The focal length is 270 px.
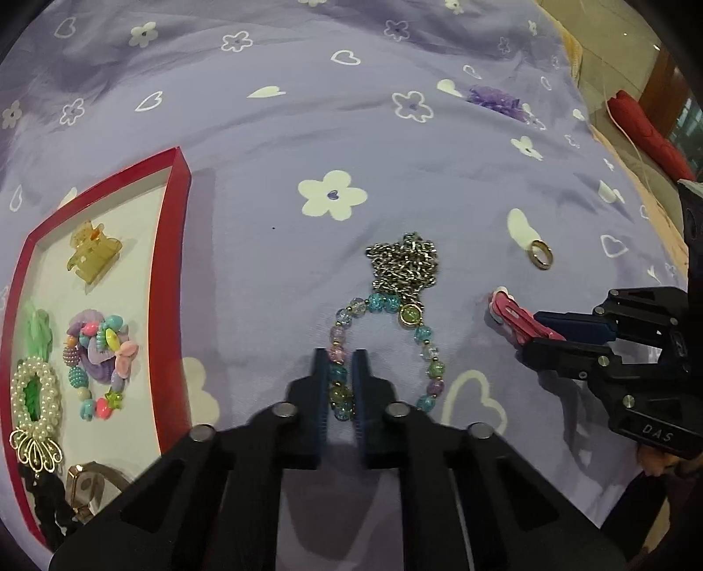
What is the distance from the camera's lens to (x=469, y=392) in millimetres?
117

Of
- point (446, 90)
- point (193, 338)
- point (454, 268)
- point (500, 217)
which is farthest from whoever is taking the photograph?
point (446, 90)

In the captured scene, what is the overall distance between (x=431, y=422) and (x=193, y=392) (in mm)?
106

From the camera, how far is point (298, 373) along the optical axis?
0.391ft

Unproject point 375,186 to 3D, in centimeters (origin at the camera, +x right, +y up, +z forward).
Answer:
(2.5, 6.9, 17.2)

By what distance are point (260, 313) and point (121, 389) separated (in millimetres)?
95

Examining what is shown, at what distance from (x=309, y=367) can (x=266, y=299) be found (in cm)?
4.1

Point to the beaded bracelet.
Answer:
(387, 352)

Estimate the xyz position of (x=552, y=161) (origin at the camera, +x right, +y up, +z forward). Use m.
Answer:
(0.255, 0.151, 0.221)

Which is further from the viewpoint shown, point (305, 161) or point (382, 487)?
point (305, 161)

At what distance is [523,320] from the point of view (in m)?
0.124

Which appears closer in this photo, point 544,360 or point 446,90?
point 544,360

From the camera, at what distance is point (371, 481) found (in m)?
0.097

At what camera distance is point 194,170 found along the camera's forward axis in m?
0.176

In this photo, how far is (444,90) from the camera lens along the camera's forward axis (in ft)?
0.890

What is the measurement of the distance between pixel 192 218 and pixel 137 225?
51mm

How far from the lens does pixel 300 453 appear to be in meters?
0.065

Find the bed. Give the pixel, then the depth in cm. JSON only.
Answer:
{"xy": [273, 145], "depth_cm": 18.3}

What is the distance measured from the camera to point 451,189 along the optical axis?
0.178 meters
